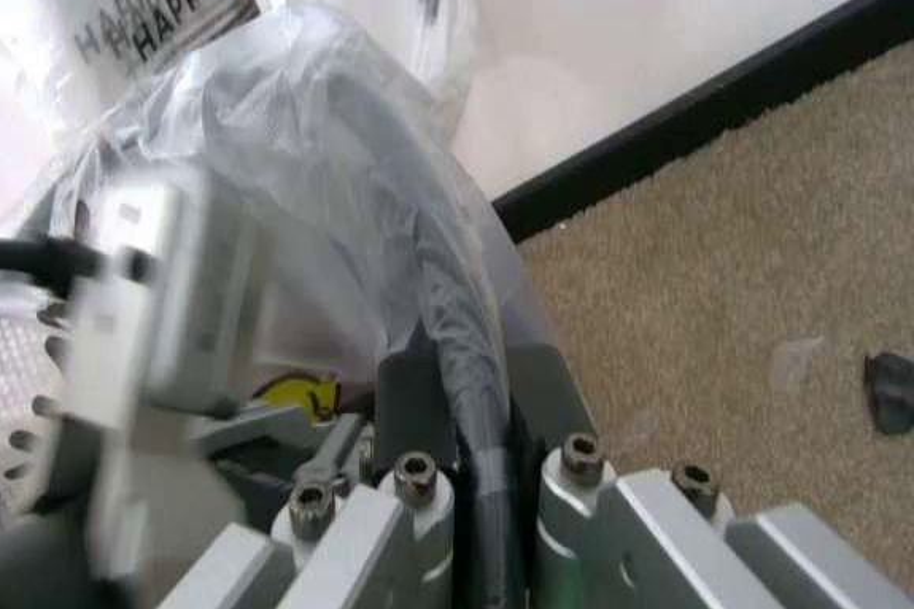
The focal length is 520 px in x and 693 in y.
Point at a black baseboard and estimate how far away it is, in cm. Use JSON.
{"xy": [873, 21], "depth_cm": 39.3}
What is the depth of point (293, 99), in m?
0.12
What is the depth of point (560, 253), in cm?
48.7
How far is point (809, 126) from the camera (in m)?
0.41
